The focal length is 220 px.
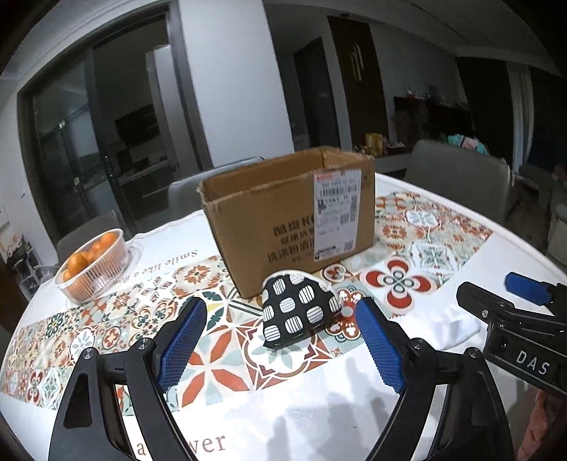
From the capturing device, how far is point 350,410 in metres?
0.15

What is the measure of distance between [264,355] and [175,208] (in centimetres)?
60.3

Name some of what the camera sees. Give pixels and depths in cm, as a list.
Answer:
- cloth (453, 324): 18.6 cm
- open cardboard box (283, 216): 25.6 cm

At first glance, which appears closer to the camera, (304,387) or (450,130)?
(304,387)

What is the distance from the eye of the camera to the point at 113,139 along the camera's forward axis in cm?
238.0

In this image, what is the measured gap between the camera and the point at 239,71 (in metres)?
1.09

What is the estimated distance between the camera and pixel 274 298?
9.33 inches

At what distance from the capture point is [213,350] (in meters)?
0.23

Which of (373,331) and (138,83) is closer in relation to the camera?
(373,331)

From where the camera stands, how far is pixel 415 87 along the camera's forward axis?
2.20 metres

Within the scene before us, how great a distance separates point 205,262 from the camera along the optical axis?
0.40 meters

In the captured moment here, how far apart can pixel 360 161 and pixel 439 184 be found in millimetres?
424

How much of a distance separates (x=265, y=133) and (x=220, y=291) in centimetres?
130.9

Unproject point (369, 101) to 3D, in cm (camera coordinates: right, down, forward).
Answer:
(111.4, -176.3, 217.8)

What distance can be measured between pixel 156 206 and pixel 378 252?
337.1 cm

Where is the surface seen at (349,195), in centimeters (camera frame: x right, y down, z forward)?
(9.1, -6.1, 27.6)

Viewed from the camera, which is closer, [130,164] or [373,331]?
[373,331]

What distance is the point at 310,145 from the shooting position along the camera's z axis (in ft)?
11.36
